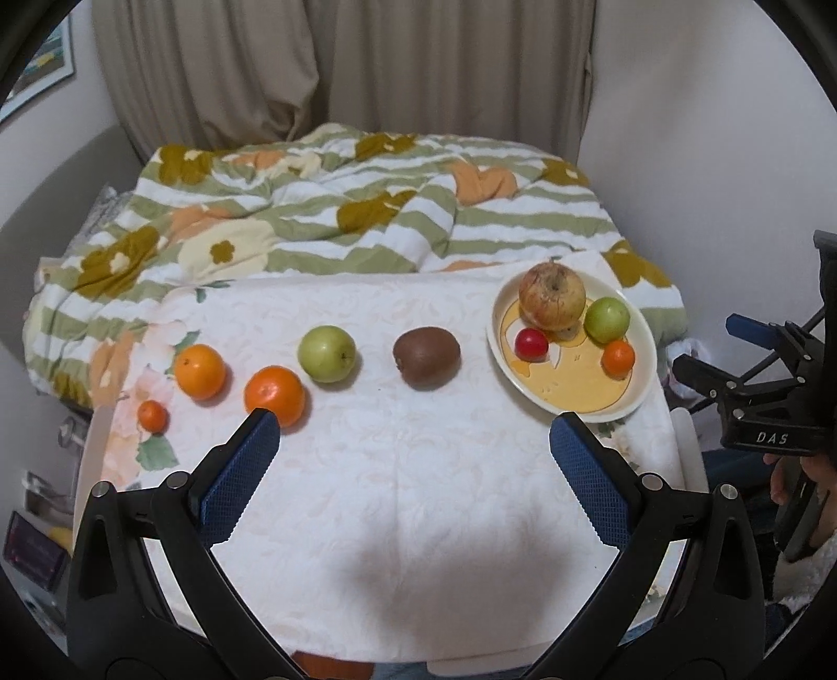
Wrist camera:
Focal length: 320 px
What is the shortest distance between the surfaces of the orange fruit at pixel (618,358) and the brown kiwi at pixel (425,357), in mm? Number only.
155
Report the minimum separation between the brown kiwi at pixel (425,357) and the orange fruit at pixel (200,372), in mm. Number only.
177
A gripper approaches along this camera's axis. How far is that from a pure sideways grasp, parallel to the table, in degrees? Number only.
56
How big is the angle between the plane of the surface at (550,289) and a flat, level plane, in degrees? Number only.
19
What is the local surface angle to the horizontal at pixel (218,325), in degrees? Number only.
0
